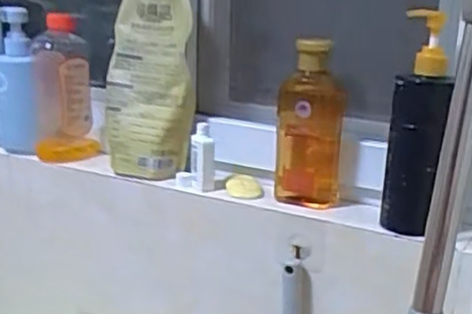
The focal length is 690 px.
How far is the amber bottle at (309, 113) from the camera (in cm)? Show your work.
Endpoints: (316, 38), (303, 205)
Real size ≈ 18.2 cm
Size in pixels = √((316 - 303)² + (205 - 38)²) = 168 px
Depth = focal length × real size / size in pixels = 690 × 18.2 / 168 = 74.8 cm
